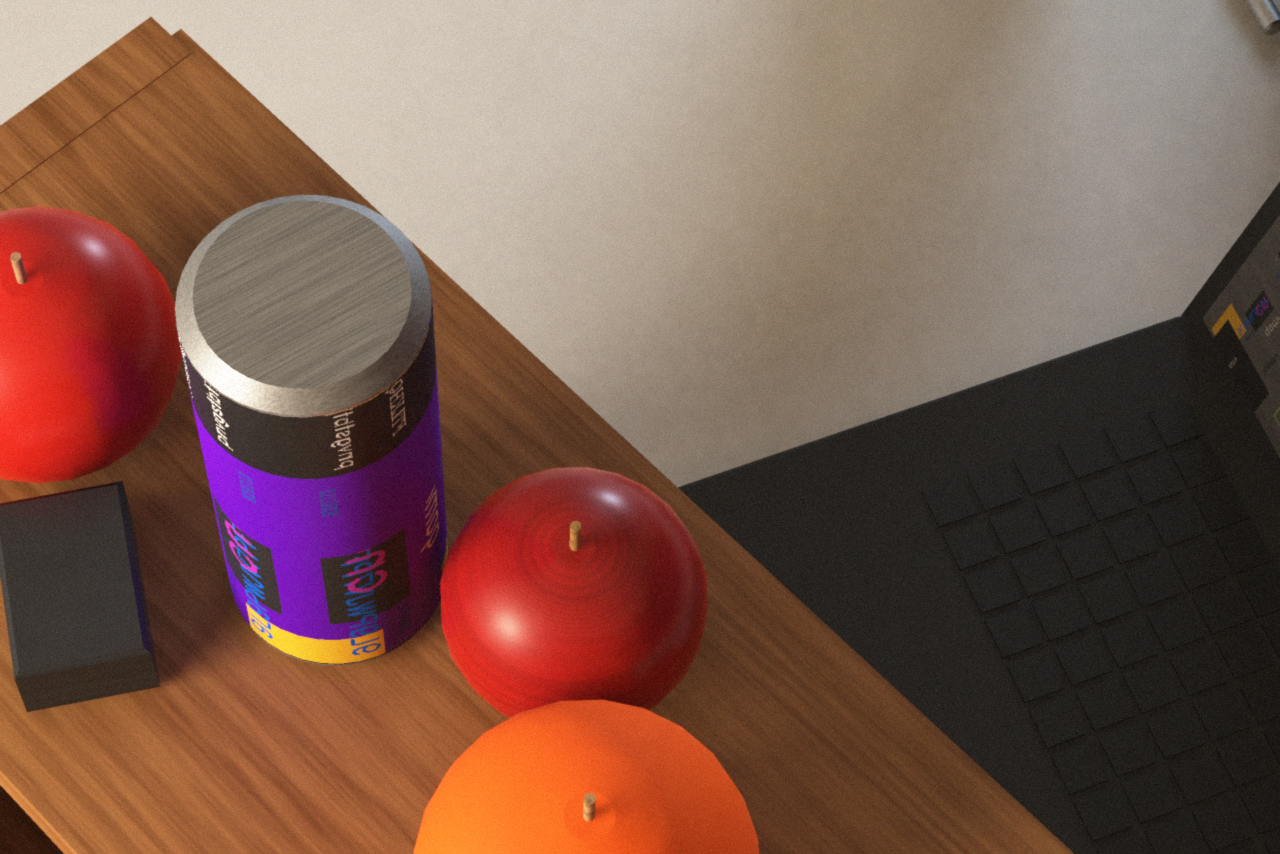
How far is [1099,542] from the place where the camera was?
1.149m

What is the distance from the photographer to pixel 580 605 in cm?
69.0

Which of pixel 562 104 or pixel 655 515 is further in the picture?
pixel 562 104

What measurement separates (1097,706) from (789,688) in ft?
1.311

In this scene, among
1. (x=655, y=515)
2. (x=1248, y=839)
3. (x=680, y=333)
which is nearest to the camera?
(x=655, y=515)

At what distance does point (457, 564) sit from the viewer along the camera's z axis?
70.6cm

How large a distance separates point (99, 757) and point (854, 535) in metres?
0.470

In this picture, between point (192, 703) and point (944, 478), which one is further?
point (944, 478)

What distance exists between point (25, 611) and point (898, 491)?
499 mm

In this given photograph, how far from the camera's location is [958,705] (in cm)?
111.8

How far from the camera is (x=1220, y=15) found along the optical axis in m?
1.281

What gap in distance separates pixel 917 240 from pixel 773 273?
6.0 centimetres

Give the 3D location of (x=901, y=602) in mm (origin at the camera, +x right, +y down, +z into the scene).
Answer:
(96, 65, 1137)

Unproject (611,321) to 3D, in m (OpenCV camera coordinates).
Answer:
(-0.011, -0.041, 1.204)

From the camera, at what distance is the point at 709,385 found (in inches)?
46.90

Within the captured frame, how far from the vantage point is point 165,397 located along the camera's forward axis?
74.2cm

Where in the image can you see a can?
(319, 423)

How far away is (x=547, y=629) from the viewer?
0.690 meters
